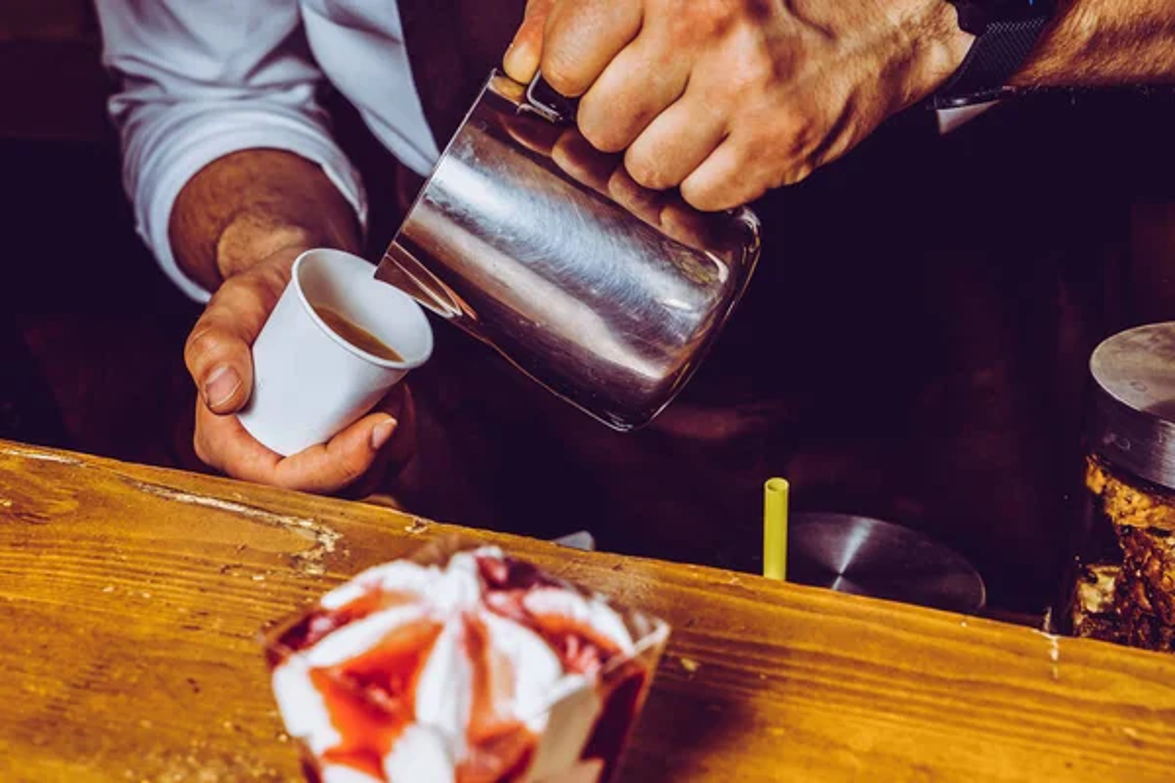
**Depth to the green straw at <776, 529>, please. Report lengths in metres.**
0.654 m

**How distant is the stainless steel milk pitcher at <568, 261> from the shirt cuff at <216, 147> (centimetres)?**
36.2 cm

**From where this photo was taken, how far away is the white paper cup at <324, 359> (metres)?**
0.636 m

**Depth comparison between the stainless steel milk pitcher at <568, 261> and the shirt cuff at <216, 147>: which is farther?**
the shirt cuff

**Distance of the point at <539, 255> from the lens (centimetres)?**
60.7 cm

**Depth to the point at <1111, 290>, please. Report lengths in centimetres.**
102.1 cm

